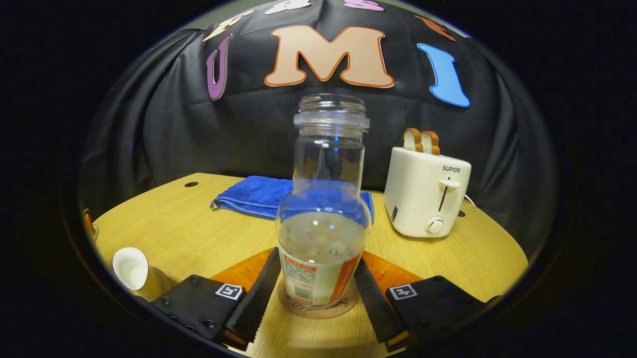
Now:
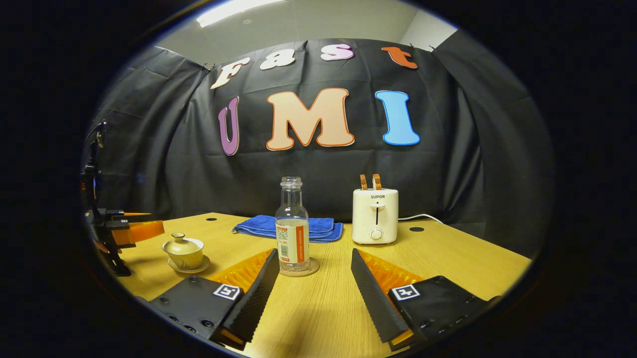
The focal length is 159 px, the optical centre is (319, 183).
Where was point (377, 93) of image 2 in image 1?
[419, 45]
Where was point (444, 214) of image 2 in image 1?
[478, 195]
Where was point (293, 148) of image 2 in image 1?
[304, 83]
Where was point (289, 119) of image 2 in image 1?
[301, 50]
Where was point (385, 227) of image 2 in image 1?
[447, 217]
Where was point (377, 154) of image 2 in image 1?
[422, 107]
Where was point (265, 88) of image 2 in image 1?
[270, 26]
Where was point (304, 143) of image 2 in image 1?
[322, 78]
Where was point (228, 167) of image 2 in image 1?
[215, 115]
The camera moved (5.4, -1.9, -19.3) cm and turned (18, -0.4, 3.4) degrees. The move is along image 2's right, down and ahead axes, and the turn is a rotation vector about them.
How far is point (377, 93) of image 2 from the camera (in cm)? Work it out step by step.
Same point in image 1: (419, 45)
Lens distortion: too large to triangulate
Estimated depth ≈ 55.5 cm
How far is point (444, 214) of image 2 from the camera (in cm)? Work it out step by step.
Same point in image 1: (478, 195)
Lens distortion: too large to triangulate
Estimated depth ≈ 53.0 cm
